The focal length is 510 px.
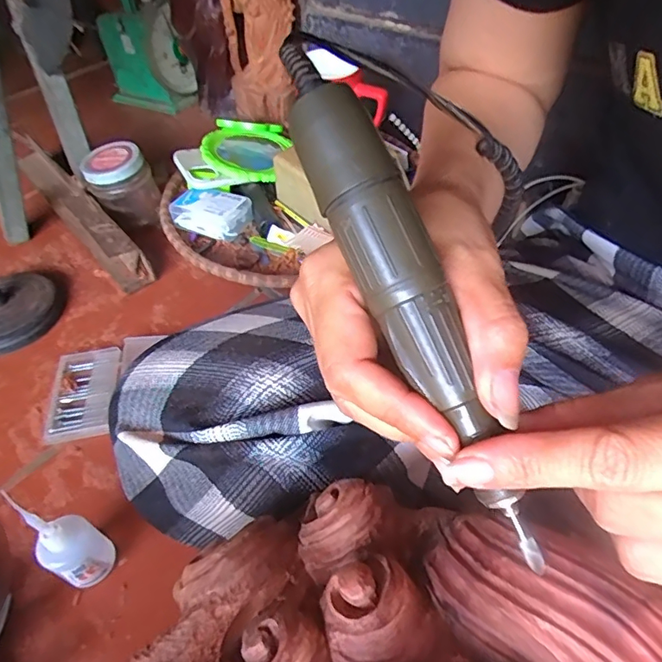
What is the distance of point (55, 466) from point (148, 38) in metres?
0.673

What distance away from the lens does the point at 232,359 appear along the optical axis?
0.955 feet

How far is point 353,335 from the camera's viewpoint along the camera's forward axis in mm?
167

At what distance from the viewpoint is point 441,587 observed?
0.580 ft

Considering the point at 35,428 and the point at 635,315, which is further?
the point at 35,428

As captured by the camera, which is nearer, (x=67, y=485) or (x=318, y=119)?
(x=318, y=119)

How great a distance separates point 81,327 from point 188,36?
0.479 m

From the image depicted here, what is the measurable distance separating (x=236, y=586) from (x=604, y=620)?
0.128 metres

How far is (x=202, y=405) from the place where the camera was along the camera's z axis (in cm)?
27.5

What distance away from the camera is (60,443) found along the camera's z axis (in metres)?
0.444

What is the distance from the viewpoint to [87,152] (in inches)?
23.71

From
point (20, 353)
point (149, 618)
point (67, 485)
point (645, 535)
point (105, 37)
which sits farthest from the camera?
point (105, 37)

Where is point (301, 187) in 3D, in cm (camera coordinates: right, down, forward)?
(-3.5, -16.8, 59.5)

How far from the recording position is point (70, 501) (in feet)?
1.355

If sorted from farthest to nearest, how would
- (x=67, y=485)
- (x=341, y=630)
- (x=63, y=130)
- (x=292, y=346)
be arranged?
(x=63, y=130), (x=67, y=485), (x=292, y=346), (x=341, y=630)

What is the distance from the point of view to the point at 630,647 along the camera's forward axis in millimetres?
146

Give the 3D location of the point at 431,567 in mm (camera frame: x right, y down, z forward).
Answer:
(37, 87, 186)

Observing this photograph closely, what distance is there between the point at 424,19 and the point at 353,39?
0.316 feet

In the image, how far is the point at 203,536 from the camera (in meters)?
0.297

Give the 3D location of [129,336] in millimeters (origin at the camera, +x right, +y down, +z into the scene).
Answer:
(-204, 6, 512)

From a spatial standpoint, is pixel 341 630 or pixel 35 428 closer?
pixel 341 630

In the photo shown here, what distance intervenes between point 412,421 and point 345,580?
0.197 feet

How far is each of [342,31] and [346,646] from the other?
2.366ft
